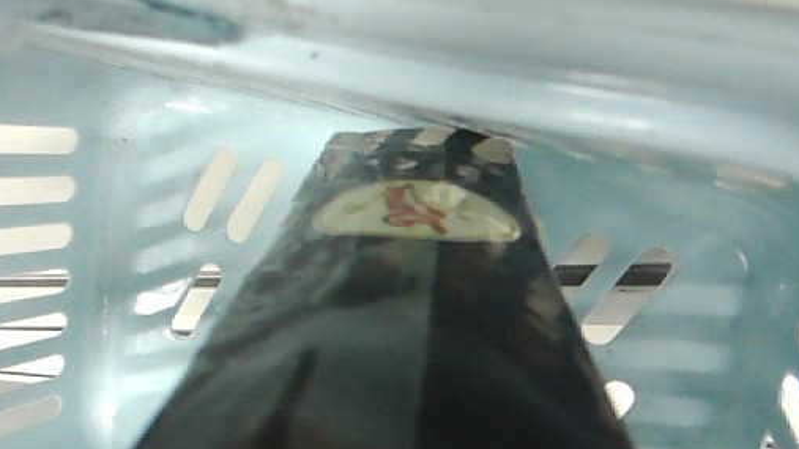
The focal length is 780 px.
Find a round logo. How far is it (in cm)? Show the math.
Pixel: (412, 208)
Edges: (326, 204), (512, 214)
Size in the image = sqrt((512 - 326)**2 + (214 - 204)**2) = 186 px
Real size ~ 2.9 cm
Depth = focal length * real size / size in the image = 780 * 2.9 / 186 = 12.2 cm
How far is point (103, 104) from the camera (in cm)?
25.5
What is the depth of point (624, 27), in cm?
6.7
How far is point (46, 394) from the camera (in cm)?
27.0
